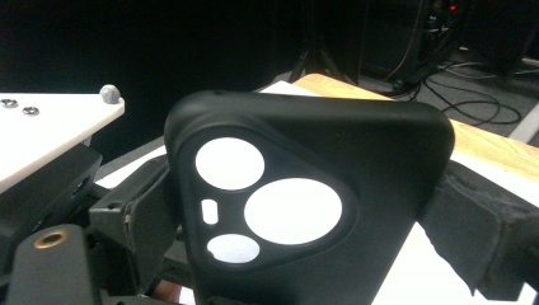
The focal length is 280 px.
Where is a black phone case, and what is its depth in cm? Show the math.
Position in the image: (305, 203)
Edge pixels: (178, 198), (427, 198)
Apparent span = 427 - 178 = 249 px
Actual span ≈ 7.3 cm
Depth = focal length × actual span / apparent span = 280 × 7.3 / 249 = 8.2 cm
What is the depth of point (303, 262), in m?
0.090
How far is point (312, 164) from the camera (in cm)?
7.3
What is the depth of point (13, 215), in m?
0.100
